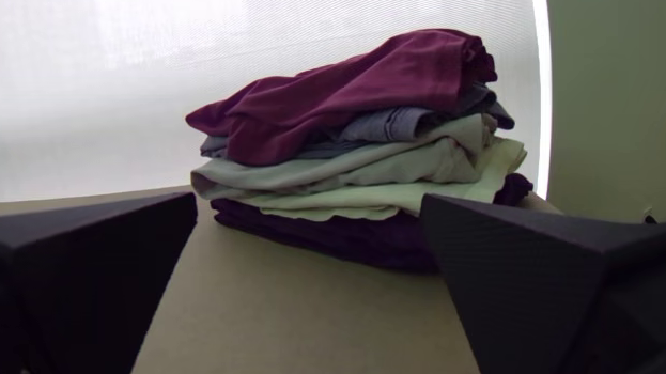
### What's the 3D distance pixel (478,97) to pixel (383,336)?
19.4 centimeters

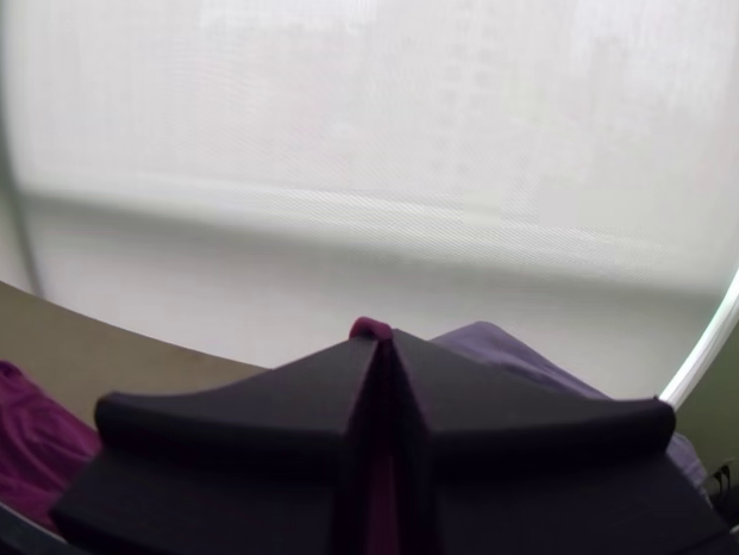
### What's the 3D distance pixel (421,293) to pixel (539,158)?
22.3 centimeters

